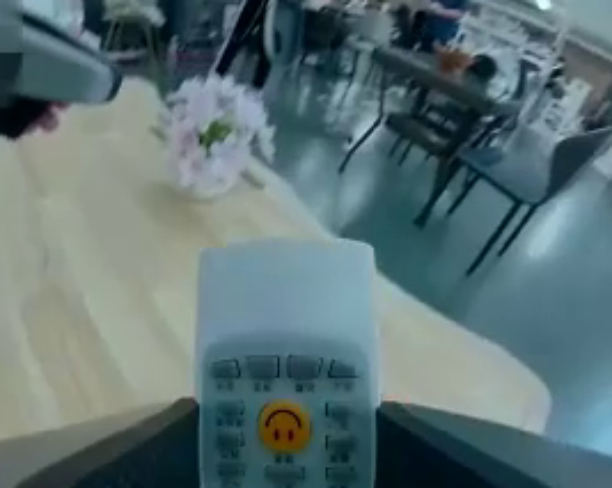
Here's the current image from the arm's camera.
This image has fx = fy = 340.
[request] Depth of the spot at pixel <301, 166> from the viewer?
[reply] Roughly 1.74 metres from the viewpoint.
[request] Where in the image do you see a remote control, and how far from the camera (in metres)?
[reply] <285, 415>, 0.09 metres
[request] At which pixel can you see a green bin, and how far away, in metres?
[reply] The camera can't see the green bin from here.
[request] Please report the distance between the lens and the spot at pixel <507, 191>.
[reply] Looks like 1.18 metres.
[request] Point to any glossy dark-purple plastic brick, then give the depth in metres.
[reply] I can't find the glossy dark-purple plastic brick in this picture.
